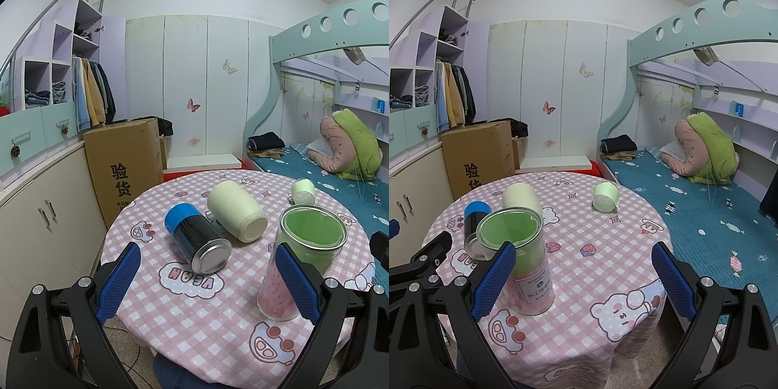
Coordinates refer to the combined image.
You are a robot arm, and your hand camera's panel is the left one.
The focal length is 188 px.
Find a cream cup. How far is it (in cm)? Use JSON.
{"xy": [237, 215], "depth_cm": 29.5}
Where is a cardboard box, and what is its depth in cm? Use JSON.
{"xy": [125, 167], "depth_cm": 105.7}
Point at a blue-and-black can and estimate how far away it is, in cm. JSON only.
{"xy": [196, 238], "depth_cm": 24.6}
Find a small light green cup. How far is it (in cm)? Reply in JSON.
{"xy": [303, 191], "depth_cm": 38.4}
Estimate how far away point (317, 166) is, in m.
1.452
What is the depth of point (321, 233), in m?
0.163
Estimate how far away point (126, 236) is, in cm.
33.6
